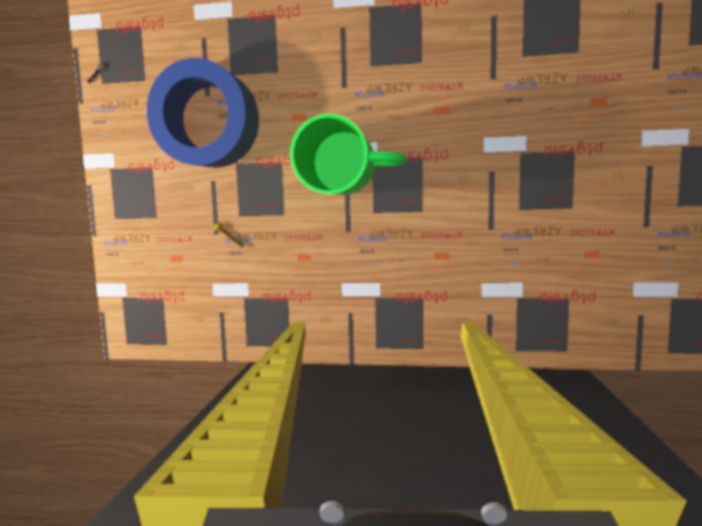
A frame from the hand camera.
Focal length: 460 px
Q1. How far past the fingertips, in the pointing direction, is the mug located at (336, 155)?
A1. 37.5 cm

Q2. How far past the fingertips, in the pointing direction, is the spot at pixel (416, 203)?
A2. 35.3 cm

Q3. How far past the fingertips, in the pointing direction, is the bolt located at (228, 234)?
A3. 36.1 cm

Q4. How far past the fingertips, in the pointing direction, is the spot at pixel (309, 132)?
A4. 31.0 cm

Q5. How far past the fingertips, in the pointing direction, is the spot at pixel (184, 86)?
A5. 39.3 cm

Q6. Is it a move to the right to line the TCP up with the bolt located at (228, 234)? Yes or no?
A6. no

